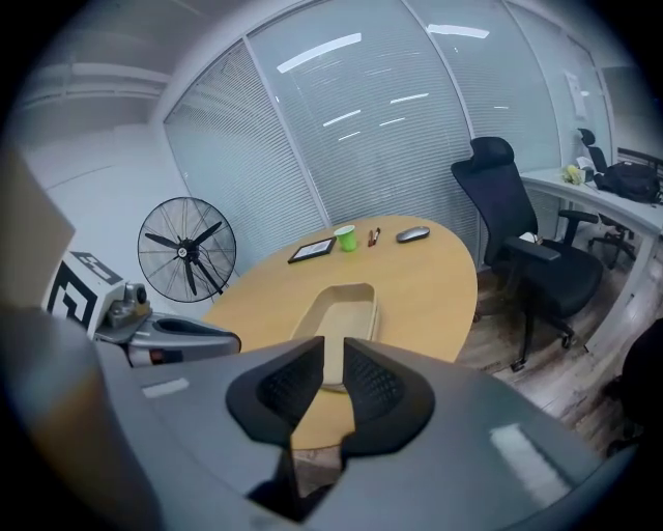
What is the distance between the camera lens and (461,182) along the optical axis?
63.2 cm

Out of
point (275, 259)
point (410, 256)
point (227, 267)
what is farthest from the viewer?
point (227, 267)

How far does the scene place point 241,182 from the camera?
1004 millimetres

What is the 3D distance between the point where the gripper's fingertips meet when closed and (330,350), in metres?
0.15

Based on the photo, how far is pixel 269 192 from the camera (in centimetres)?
102.2

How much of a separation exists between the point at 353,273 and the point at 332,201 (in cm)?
72.6

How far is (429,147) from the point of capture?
72.7 centimetres

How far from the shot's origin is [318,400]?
171 mm

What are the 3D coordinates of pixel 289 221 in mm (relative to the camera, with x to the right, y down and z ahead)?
(-329, -302, 1115)

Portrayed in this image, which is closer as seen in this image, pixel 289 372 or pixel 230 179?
pixel 289 372

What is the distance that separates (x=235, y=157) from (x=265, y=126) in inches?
12.76

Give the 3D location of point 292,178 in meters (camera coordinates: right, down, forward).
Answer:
(-0.276, -0.557, 0.956)

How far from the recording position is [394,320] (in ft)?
0.82

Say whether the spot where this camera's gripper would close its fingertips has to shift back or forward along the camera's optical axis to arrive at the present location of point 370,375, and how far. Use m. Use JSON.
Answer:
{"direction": "back", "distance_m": 0.035}

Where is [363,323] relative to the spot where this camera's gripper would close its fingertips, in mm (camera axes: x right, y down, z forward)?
(56, 49, 144)

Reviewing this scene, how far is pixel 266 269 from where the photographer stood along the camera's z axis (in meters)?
0.75

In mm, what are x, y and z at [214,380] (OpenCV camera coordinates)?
(-43, 42, 40)

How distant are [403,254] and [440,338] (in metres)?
0.26

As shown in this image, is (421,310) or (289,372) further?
(421,310)

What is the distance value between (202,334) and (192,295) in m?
1.28

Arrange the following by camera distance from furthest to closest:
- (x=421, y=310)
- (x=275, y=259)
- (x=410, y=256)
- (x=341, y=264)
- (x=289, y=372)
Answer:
(x=275, y=259) > (x=341, y=264) > (x=410, y=256) > (x=421, y=310) > (x=289, y=372)

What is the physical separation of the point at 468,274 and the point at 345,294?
25.3 cm

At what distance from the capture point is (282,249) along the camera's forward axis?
952mm

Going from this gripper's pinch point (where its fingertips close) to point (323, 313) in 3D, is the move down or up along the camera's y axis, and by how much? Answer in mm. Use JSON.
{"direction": "down", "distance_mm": 46}

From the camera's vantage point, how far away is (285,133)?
31.54 inches

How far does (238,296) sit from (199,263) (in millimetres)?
797

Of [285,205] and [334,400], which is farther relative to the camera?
[285,205]
